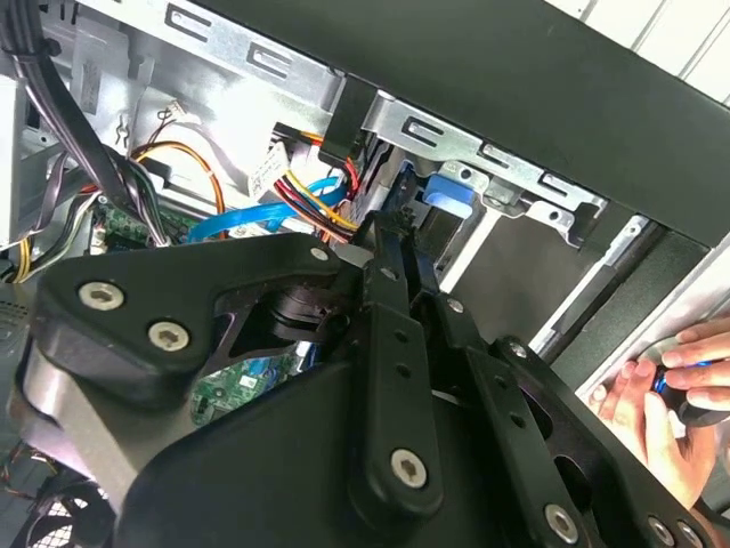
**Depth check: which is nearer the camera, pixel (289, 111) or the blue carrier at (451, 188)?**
Looking at pixel (289, 111) and the blue carrier at (451, 188), what sits nearer the lens is the blue carrier at (451, 188).

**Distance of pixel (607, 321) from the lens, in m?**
Pixel (607, 321) has a depth from the camera of 0.161 metres.

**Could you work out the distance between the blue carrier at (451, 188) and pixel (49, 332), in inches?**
The real-world distance between the blue carrier at (451, 188) and pixel (49, 332) is approximately 4.7 inches.

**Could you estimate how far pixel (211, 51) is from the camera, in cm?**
The distance between the lens and pixel (211, 51) is 12.0 centimetres.

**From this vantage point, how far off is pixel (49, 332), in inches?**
Along the camera's viewing axis, pixel (49, 332) is 2.5 inches out.

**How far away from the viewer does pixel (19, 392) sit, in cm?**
The distance between the lens and pixel (19, 392) is 7.4 centimetres.

